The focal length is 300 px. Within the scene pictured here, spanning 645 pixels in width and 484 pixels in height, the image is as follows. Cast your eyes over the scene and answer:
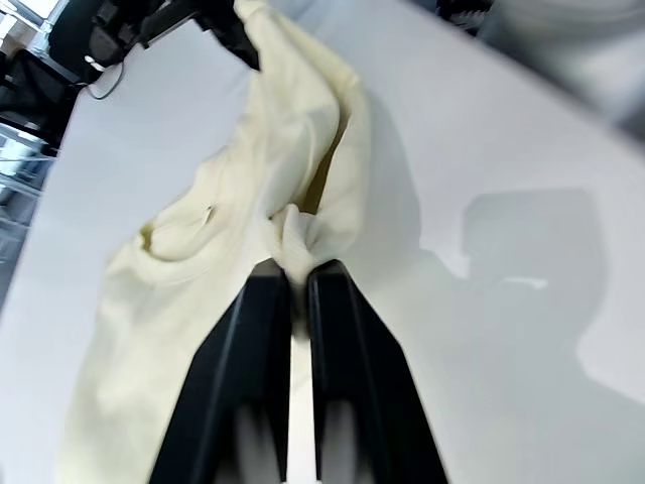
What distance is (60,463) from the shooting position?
249 mm

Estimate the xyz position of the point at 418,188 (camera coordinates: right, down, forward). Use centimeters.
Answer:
(5.6, -3.9, 17.7)

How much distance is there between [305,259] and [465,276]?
9.9 cm

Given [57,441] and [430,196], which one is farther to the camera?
[57,441]

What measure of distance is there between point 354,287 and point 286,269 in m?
0.019

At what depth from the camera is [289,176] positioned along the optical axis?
4.70 inches

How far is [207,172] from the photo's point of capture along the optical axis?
305 mm

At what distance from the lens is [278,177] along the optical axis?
11.7 centimetres

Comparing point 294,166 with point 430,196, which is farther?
point 430,196

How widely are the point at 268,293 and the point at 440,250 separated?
11.5 cm

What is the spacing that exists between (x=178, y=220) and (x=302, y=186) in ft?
0.749

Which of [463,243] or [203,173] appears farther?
[203,173]

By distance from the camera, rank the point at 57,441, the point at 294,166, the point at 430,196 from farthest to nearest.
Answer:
the point at 57,441 → the point at 430,196 → the point at 294,166

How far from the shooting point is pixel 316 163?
5.35 inches

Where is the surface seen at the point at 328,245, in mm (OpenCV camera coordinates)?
(2, -3, 92)

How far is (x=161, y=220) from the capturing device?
0.316 meters

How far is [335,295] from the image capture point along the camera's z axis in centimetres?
6.9

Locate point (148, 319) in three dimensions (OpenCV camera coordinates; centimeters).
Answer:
(-14.5, 5.3, 25.7)

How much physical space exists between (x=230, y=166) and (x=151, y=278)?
12.5 cm

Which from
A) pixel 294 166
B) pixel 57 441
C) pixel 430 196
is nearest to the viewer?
pixel 294 166

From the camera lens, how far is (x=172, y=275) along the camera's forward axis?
0.272m

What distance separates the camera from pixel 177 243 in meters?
0.291

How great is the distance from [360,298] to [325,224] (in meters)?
0.035
